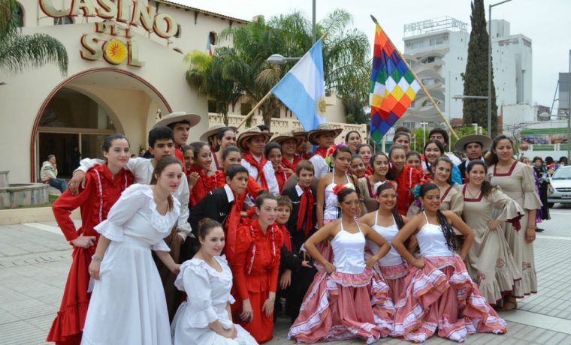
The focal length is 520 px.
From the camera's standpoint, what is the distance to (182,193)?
4.55 meters

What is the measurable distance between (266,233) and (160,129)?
1.36 metres

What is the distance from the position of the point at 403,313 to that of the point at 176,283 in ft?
7.45

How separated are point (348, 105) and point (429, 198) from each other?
2908cm

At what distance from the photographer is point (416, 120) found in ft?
232

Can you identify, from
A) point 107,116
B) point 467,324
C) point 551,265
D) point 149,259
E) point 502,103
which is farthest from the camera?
point 502,103

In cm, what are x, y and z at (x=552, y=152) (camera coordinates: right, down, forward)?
(2564, -191, 4962)

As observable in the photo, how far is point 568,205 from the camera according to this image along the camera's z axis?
19172 millimetres

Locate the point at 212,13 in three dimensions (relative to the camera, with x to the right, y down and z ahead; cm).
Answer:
(-405, -879, 2859)

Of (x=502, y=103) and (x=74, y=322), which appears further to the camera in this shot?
(x=502, y=103)

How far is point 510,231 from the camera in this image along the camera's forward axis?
5852 mm

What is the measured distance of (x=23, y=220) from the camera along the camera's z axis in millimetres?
13391

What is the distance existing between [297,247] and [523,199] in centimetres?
263

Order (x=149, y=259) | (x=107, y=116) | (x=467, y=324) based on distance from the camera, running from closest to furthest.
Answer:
(x=149, y=259)
(x=467, y=324)
(x=107, y=116)

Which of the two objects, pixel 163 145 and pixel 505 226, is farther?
pixel 505 226

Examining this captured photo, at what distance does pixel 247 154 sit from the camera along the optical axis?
5934 mm

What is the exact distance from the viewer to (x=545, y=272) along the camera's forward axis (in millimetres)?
7770

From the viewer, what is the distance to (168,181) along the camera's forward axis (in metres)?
3.89

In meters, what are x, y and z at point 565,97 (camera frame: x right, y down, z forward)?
(14.52, -3.88, 26.83)

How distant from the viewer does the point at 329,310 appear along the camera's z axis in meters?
4.93

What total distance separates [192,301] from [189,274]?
21cm

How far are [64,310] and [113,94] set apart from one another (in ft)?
68.2

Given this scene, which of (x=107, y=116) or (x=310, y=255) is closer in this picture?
(x=310, y=255)
